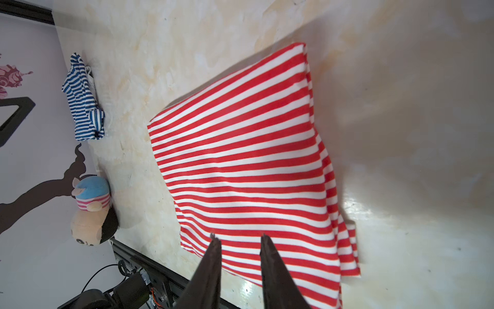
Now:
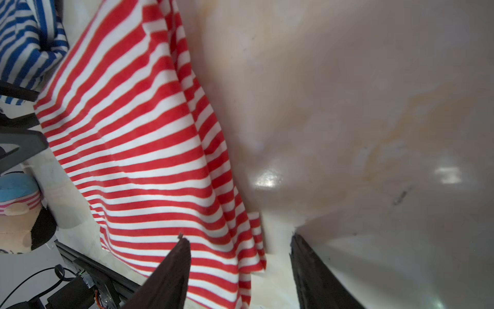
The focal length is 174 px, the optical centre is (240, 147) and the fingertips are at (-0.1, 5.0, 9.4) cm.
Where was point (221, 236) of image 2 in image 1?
[328, 240]
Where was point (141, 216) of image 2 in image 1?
[238, 220]
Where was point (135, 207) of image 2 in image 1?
[232, 212]
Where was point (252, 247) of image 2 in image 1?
[350, 254]
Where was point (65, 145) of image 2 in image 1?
[169, 157]
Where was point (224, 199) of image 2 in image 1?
[331, 210]
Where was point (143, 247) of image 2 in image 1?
[237, 246]
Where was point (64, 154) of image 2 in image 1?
[166, 164]
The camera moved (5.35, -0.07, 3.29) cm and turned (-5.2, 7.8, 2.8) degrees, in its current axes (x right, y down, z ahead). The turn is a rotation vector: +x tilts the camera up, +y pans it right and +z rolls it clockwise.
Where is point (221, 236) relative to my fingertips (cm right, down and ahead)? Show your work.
Match in image 1: (328, 240)
Lens distortion: small
With the camera's turn undone = (328, 240) rotated by (5.2, -7.8, -2.8) degrees = (301, 213)
Shift in x = 301 - 221 = 80 px
Pixels from centre = 301 - 240 = 61 px
Depth = (focal length × move right - pixels from centre × move ahead) / shift = (174 × 5.35 - 61 × 3.29) / 80 = (930.9 - 200.69) / 80 = 730.21 / 80 = 9.1 cm
Right of the camera ≈ -1.0 cm
Down from the camera ≈ 4.4 cm
Offset = (right, down, depth) - fingertips = (-1.0, 4.4, 9.1) - (-0.1, 5.0, 9.4) = (-0.9, -0.6, -0.3) cm
Would the fingertips close on that exact spot? yes
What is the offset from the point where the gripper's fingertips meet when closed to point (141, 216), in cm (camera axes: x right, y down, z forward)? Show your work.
Match in image 1: (238, 220)
Lens distortion: small
With the camera's turn undone = (238, 220) rotated by (5.2, -7.8, -2.8) degrees = (218, 203)
Shift in x = 218 - 141 = 77 px
Pixels from centre = 218 - 240 = -22 px
Depth = (focal length × move right - pixels from centre × move ahead) / shift = (174 × 5.35 - (-22) × 3.29) / 77 = (930.9 - (-72.38)) / 77 = 1003.28 / 77 = 13.0 cm
Right of the camera ≈ -7.5 cm
Down from the camera ≈ 4.8 cm
Offset = (right, down, depth) - fingertips = (-7.5, 4.8, 13.0) - (-0.1, 5.0, 9.4) = (-7.4, -0.2, 3.6) cm
Would the fingertips close on that exact spot? no
